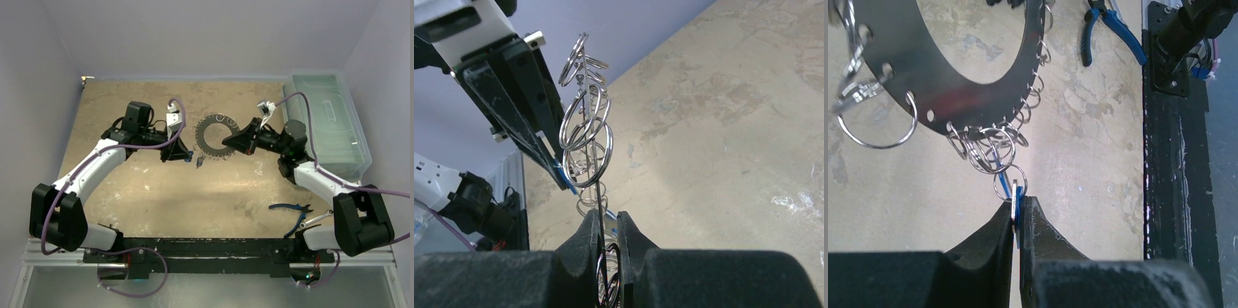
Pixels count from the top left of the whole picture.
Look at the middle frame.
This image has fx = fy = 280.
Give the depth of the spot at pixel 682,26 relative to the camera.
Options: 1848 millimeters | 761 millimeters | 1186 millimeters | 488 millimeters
761 millimeters
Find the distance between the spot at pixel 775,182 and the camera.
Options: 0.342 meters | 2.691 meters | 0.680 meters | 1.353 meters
0.342 meters
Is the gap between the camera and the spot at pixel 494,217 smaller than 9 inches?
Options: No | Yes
No
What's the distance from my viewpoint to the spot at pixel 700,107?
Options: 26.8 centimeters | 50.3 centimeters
50.3 centimeters
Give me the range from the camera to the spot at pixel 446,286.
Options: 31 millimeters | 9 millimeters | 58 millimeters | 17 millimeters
31 millimeters
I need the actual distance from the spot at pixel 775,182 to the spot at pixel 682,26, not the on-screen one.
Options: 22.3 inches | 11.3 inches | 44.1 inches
22.3 inches
